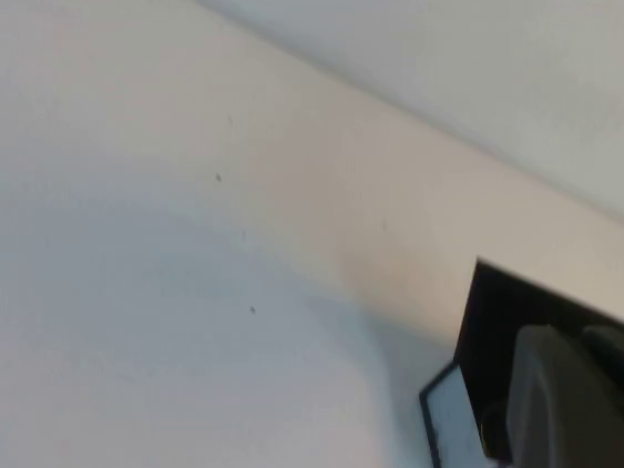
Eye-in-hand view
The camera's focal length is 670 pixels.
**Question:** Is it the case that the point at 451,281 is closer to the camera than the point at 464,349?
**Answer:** no

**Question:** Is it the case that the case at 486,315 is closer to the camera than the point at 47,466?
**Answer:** no

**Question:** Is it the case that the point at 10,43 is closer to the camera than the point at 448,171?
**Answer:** yes

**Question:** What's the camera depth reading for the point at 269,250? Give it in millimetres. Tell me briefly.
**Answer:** The estimated depth of the point at 269,250 from the camera is 416 mm.

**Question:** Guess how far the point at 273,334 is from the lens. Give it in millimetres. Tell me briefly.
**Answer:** Seen from the camera, the point at 273,334 lies at a depth of 366 mm.

